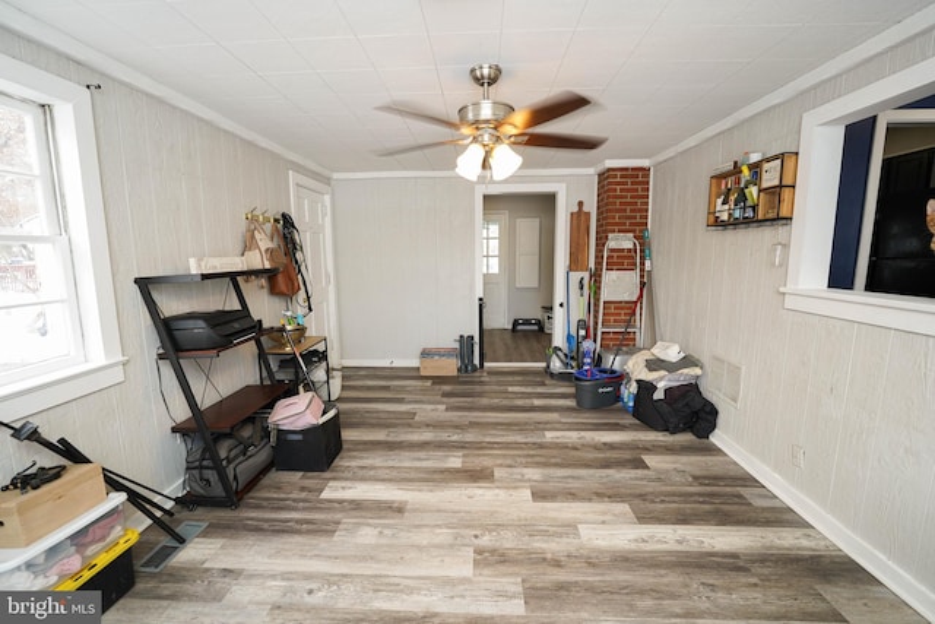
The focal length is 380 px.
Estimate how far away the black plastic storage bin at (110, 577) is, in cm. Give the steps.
Endpoints: (80, 590), (130, 549)
Actual size ≈ 27.2 cm
Apparent size = √((130 - 80)² + (590 - 549)²) = 65 px
Distance = focal length × actual size / apparent size = 380 × 27.2 / 65 = 159.0 cm
